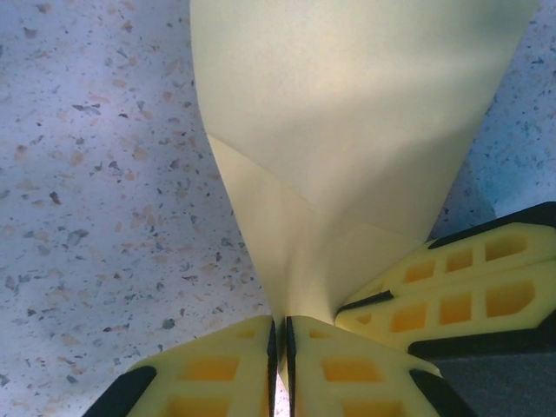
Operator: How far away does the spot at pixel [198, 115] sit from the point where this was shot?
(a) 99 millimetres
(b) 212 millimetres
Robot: a
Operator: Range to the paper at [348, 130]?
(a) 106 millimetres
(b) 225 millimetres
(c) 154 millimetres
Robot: a
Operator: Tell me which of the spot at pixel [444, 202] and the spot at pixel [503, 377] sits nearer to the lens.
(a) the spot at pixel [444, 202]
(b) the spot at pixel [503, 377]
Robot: b
